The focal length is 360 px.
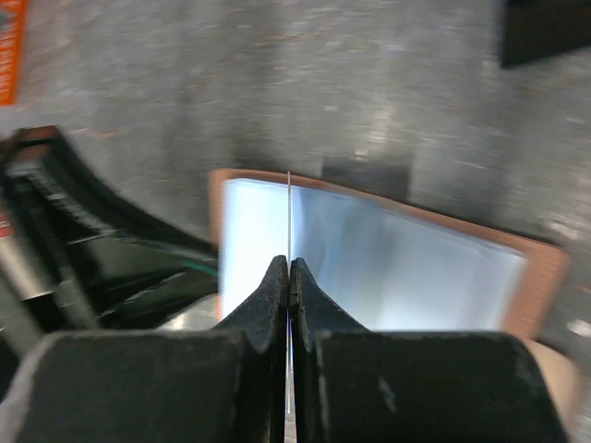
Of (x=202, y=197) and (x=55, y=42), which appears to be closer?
(x=202, y=197)

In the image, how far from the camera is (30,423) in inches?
1.18

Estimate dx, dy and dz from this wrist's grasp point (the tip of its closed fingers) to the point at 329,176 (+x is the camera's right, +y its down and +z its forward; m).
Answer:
(0.019, -0.040, 0.029)

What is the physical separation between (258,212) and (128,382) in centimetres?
14.9

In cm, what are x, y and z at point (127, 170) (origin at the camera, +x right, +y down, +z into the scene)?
(-11.8, -3.7, 25.6)

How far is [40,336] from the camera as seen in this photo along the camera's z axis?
14.5 centimetres

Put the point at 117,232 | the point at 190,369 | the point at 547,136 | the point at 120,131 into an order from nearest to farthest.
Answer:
the point at 190,369, the point at 547,136, the point at 117,232, the point at 120,131

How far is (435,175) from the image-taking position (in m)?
0.153

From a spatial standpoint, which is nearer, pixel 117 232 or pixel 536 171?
pixel 536 171

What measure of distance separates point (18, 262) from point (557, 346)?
210 millimetres

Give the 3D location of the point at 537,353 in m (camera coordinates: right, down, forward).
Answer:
(0.101, 0.054, 0.148)

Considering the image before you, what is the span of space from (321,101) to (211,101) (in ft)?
0.228

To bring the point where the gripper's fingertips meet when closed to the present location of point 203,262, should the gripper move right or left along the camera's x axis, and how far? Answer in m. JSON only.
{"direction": "left", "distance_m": 0.046}

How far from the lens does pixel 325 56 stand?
16.4cm

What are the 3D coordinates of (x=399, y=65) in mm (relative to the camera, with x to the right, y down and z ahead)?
(44, -65, 149)

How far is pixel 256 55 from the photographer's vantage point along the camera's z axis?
182mm

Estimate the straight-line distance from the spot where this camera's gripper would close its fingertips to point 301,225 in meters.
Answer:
0.033

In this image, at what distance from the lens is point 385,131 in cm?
15.9

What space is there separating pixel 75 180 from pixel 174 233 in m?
0.054

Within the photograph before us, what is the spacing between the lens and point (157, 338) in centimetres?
3.5

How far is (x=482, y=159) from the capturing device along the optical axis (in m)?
0.142

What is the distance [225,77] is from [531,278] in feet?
0.569

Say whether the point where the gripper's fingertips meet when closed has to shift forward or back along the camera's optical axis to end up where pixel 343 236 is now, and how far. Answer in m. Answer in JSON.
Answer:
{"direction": "forward", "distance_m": 0.025}

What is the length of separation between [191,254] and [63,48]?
198mm

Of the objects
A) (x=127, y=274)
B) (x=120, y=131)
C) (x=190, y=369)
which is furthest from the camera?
(x=120, y=131)

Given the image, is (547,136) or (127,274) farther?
(127,274)

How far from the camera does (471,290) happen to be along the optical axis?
15.2cm
